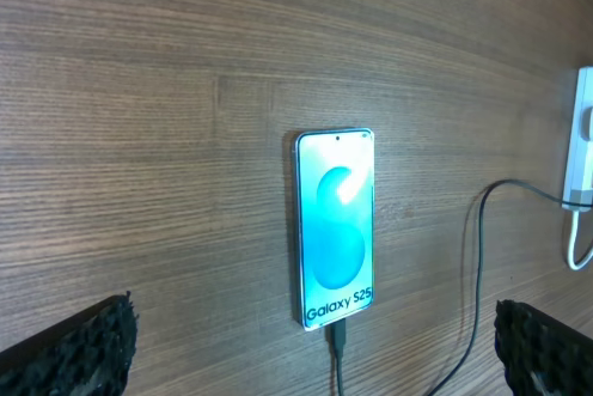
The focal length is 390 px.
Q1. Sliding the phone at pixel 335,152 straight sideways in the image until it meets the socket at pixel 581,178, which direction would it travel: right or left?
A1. Right

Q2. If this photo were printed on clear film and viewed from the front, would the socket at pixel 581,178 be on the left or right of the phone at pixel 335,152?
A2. Right

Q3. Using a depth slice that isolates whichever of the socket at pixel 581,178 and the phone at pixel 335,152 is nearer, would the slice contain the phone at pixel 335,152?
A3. Yes

